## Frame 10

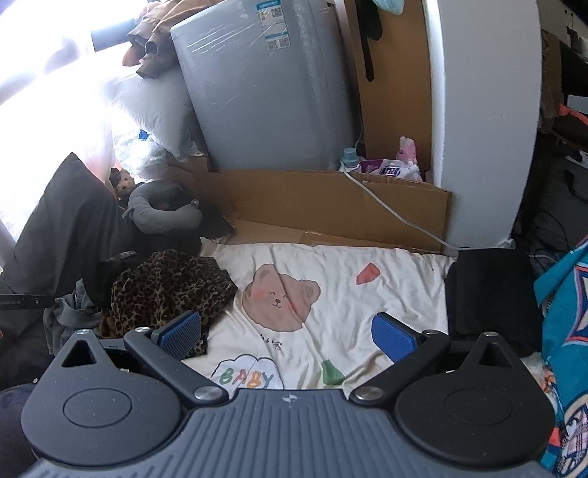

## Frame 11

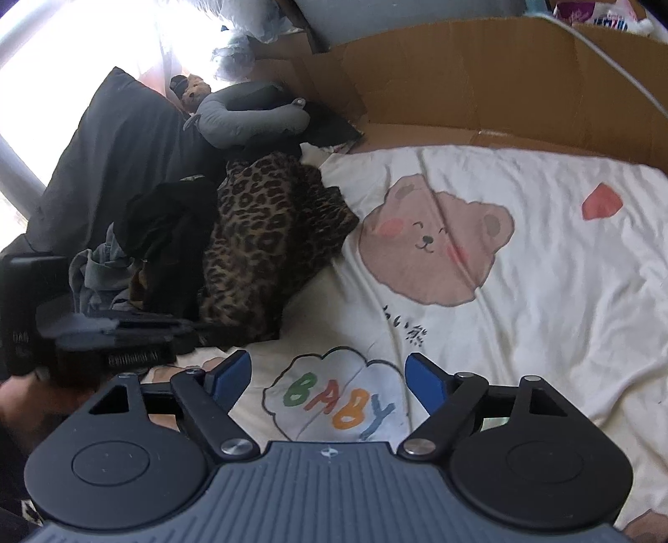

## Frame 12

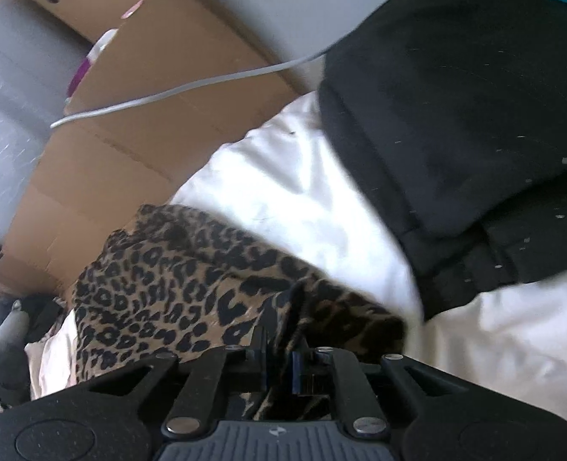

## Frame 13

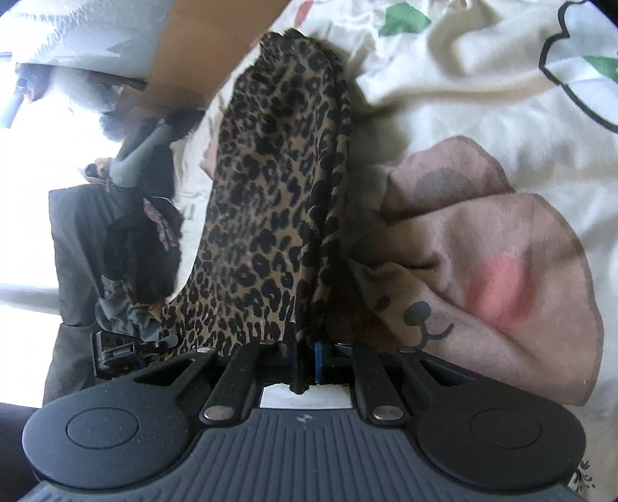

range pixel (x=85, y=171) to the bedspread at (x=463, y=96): 1.213 m
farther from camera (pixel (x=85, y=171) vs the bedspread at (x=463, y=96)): Pixel (x=85, y=171)
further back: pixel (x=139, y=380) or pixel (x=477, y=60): Pixel (x=477, y=60)
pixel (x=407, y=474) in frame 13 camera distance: 0.038 m
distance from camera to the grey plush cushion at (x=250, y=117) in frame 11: 0.596 m
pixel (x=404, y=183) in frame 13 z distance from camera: 0.150 m
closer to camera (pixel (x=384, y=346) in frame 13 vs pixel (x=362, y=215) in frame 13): Pixel (x=384, y=346) in frame 13
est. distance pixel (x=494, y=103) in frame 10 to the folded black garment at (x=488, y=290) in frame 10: 0.433 m
